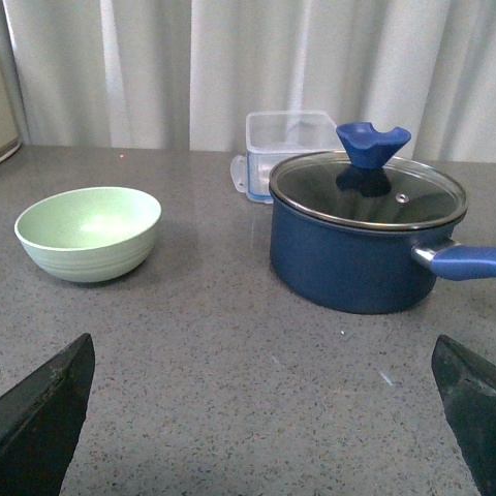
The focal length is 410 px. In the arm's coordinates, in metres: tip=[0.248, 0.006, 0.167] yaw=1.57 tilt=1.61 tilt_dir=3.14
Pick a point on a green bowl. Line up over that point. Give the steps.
Green bowl: at (89, 235)
Where the gripper would land: below the picture
Gap right in the picture ≈ -0.150 m
Gap up in the picture ≈ 0.313 m
Picture right, in the arm's axes = (cos(yaw), sin(yaw)) = (cos(1.57), sin(1.57)) = (0.001, 1.000)
Picture up, in the arm's axes = (-sin(yaw), cos(yaw)) = (-1.000, 0.001)
Move = gap right · picture right + gap up · picture up = -0.150 · (0.001, 1.000) + 0.313 · (-1.000, 0.001) = (-0.313, -0.150) m
New position = tip + move = (0.248, 0.006) + (-0.313, -0.150) = (-0.065, -0.144) m
Distance to move = √((-0.313)² + (-0.150)²) = 0.347 m
Lined up already (within 0.02 m)? 0.347 ≥ 0.02, so no
